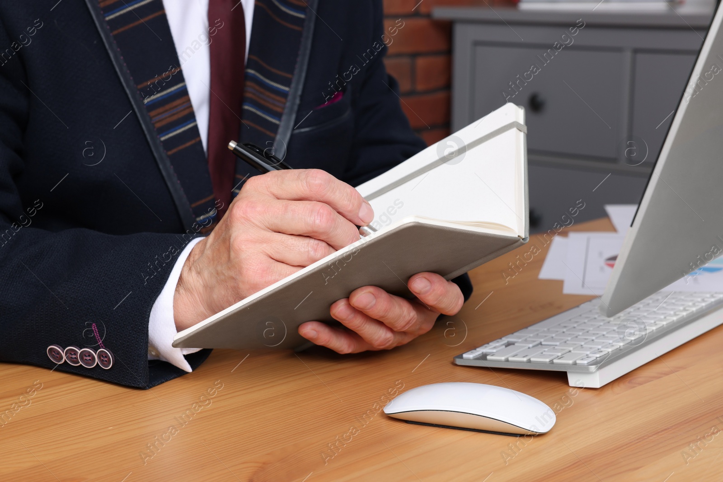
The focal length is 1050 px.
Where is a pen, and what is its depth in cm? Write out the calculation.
Location: (270, 166)
Edges: (231, 141), (373, 232)
Size in pixels = sqrt((373 - 231)**2 + (232 - 141)**2) = 169 px
True size ~ 12.6 cm
Distance = focal length * true size / size in pixels = 1050 * 12.6 / 169 = 78.3 cm
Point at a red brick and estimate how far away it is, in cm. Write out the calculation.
Location: (419, 36)
Edges: (391, 37), (450, 35)
Size in pixels = sqrt((450 - 391)**2 + (37 - 35)**2) = 59 px
True size ~ 10.3 cm
Distance = focal length * true size / size in pixels = 1050 * 10.3 / 59 = 183.3 cm
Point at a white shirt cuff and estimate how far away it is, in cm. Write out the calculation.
Location: (167, 320)
Edges: (164, 361), (193, 239)
Size in pixels = sqrt((193 - 164)**2 + (361 - 239)**2) = 125 px
True size ~ 8.6 cm
Distance = focal length * true size / size in pixels = 1050 * 8.6 / 125 = 72.2 cm
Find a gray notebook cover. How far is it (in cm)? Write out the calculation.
Location: (346, 278)
Edges: (173, 344), (526, 240)
Size in pixels = sqrt((526 - 173)**2 + (344 - 240)**2) = 368 px
True size ~ 23.3 cm
Distance = focal length * true size / size in pixels = 1050 * 23.3 / 368 = 66.5 cm
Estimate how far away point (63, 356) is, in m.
0.73
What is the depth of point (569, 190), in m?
1.79
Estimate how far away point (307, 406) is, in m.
0.68
